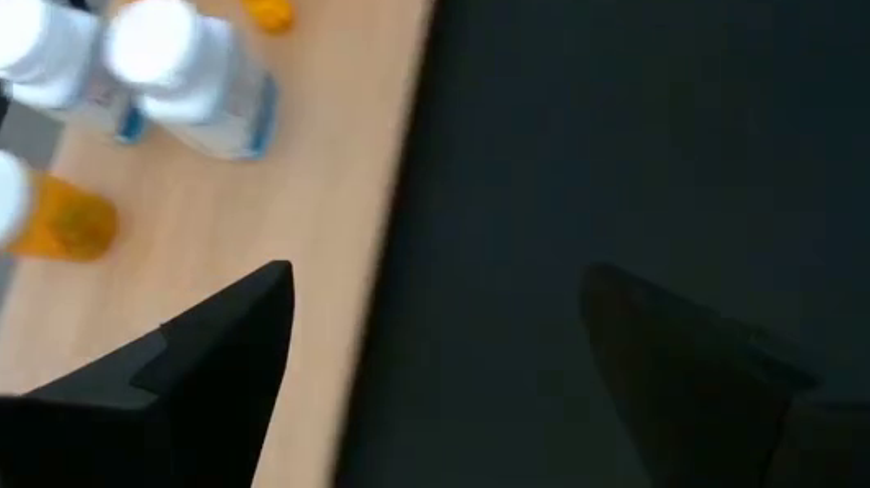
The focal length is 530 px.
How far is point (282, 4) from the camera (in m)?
0.28
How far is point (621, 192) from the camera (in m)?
0.28
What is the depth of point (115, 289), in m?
0.28
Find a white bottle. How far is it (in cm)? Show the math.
Location: (31, 38)
Opposite edges: (40, 110), (82, 12)
Size in pixels = √((82 - 40)² + (110 - 12)²) = 107 px
Actual size ≈ 4.9 cm
Depth = focal length × actual size / size in pixels = 530 × 4.9 / 107 = 24.3 cm
